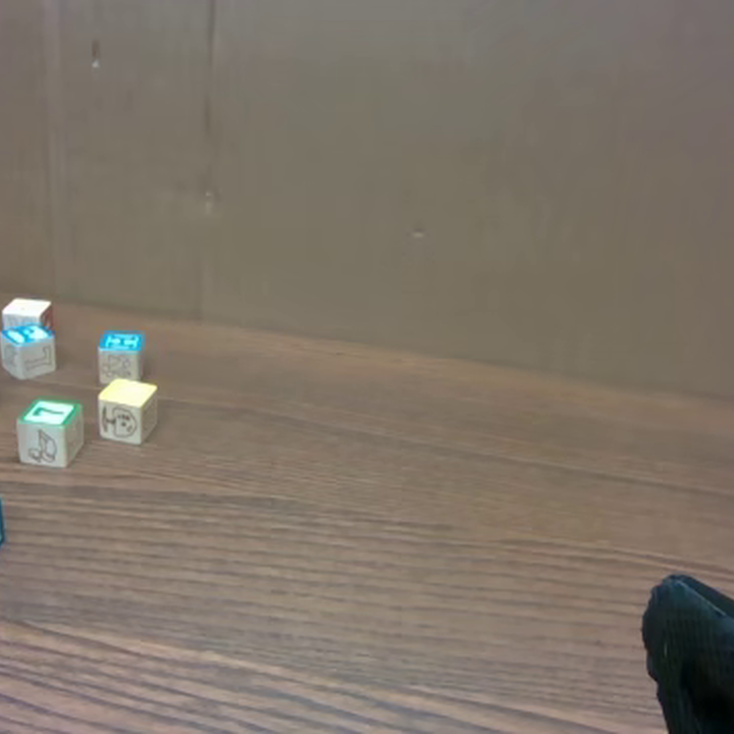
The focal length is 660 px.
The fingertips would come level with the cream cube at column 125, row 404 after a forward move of 31.1 centimetres.
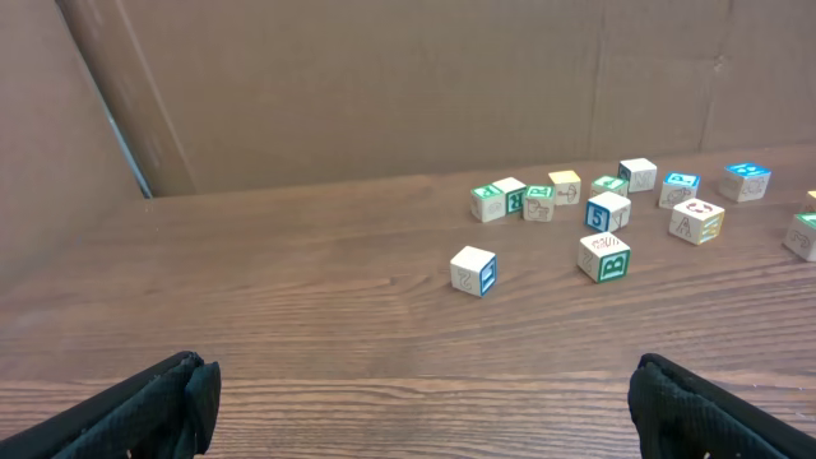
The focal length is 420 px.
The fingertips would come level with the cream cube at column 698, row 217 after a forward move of 27.8 centimetres.
